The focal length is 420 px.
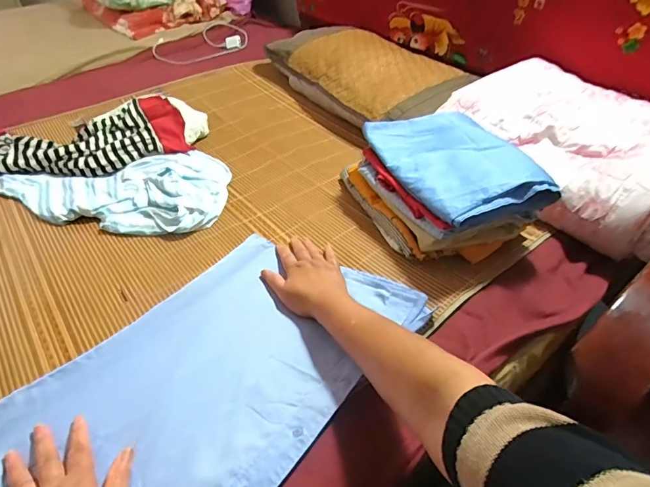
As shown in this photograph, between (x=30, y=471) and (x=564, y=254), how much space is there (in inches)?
30.18

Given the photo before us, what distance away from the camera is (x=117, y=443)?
42.5cm

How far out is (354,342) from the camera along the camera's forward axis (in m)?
0.463

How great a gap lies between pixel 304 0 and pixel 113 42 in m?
0.652

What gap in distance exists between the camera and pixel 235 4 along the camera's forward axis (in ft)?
5.024

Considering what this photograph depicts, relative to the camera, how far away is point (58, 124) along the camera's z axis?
95.0cm

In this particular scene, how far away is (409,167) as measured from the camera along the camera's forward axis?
683 millimetres

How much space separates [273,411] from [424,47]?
3.455 ft

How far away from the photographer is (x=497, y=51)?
3.447ft

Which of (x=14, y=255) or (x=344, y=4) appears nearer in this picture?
(x=14, y=255)

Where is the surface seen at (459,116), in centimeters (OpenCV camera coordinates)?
(24.0, -22.9, 77.9)

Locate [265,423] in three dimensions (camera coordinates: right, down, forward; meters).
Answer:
(-0.065, 0.195, 0.453)

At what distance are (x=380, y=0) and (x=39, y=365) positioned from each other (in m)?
1.194

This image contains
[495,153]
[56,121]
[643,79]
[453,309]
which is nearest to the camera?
[453,309]

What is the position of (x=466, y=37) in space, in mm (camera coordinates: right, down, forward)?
(349, -513, 1080)

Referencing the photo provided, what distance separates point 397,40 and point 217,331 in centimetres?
102.7

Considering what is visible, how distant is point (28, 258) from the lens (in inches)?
24.68

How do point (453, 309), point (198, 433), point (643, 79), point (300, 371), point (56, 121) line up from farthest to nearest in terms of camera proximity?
1. point (56, 121)
2. point (643, 79)
3. point (453, 309)
4. point (300, 371)
5. point (198, 433)

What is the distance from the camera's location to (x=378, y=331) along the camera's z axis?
443mm

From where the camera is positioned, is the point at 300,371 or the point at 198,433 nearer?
the point at 198,433

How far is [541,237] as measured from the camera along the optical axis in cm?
71.0

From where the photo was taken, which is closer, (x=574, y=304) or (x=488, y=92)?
(x=574, y=304)

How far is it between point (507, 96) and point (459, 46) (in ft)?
1.166
